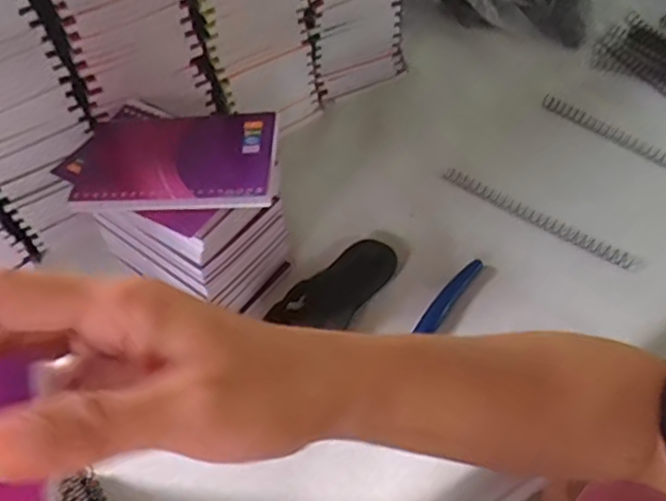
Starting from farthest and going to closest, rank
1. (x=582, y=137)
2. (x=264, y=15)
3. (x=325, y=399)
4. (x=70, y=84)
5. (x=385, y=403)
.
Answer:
(x=582, y=137) > (x=264, y=15) > (x=70, y=84) > (x=385, y=403) > (x=325, y=399)

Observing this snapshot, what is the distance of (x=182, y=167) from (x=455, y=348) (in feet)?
0.79

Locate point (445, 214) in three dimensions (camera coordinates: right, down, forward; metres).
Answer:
(0.092, -0.030, 0.528)

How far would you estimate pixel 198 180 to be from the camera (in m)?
0.42

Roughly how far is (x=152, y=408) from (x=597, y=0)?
0.59 metres

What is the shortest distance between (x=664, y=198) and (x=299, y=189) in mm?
311

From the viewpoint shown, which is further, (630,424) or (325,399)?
(630,424)

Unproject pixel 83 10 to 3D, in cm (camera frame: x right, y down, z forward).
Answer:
(-16.8, -16.1, 43.2)

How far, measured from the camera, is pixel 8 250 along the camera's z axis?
0.52 metres

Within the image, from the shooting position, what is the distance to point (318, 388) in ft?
0.68

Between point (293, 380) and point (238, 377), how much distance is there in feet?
0.07

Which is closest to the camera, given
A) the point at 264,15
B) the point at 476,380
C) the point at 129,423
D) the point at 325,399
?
the point at 129,423

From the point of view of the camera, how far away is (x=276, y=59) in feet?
1.80

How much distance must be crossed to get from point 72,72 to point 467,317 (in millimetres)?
341

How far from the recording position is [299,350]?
20.9 centimetres

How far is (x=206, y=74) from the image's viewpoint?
516 mm

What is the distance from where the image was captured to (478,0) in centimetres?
59.7

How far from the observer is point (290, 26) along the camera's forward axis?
0.54 m

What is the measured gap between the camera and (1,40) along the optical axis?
420 mm

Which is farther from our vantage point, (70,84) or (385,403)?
(70,84)

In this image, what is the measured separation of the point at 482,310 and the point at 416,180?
126mm

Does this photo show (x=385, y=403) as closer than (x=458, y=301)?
Yes

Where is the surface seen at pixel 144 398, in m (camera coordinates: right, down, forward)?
(-0.051, 0.040, 0.175)
